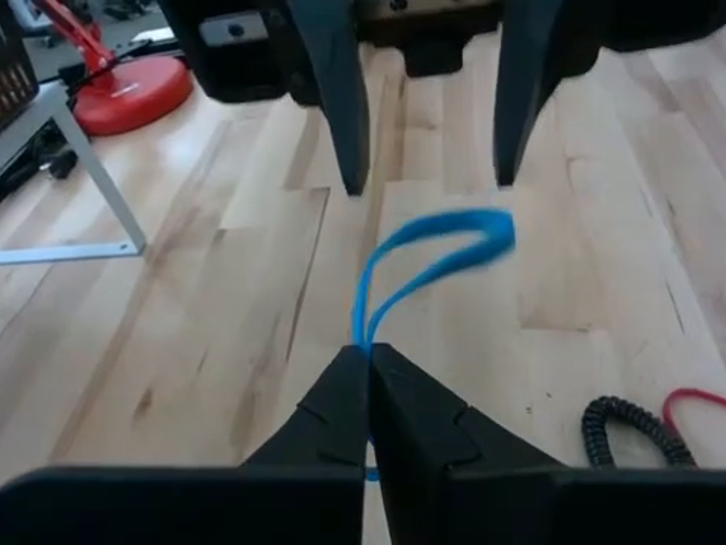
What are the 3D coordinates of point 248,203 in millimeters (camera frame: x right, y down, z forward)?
(-96, -58, 405)

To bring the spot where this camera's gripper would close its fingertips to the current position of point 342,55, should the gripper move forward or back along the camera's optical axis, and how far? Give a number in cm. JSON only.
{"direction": "forward", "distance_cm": 3.4}

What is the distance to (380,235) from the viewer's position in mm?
351

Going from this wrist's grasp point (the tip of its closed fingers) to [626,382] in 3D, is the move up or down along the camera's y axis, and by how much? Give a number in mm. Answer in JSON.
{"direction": "down", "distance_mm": 33}

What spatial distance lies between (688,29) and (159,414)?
299 mm

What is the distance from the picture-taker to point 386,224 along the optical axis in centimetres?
35.8

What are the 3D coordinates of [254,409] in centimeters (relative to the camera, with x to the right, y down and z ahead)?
(-6.1, 7.6, 26.8)

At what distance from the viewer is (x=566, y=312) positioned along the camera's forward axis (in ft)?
0.92

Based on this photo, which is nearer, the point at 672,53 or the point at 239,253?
the point at 239,253

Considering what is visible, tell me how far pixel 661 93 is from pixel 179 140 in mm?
447

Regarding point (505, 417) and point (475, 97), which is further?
point (475, 97)

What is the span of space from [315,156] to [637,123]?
25.7 cm

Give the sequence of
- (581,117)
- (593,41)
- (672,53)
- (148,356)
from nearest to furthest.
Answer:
(593,41) < (148,356) < (581,117) < (672,53)

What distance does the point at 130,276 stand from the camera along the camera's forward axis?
1.200 feet

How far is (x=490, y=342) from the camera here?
10.83 inches

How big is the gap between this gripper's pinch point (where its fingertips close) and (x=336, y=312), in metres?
0.20

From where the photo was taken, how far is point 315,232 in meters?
0.36

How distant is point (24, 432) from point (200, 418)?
0.381ft

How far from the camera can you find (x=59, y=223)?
43.6 cm

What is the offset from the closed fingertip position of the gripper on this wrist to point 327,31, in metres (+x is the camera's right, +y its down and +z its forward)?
(-0.012, -0.093, 0.037)

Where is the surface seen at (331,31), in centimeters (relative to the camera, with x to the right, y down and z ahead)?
(-1.0, -7.2, 14.7)

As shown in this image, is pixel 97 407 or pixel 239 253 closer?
pixel 97 407

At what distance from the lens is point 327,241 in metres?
0.36

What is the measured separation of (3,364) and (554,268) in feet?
1.23

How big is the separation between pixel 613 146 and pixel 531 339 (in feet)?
0.63

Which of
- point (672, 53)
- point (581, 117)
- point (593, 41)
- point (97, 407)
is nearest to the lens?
point (593, 41)

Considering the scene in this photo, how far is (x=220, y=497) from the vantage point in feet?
0.11
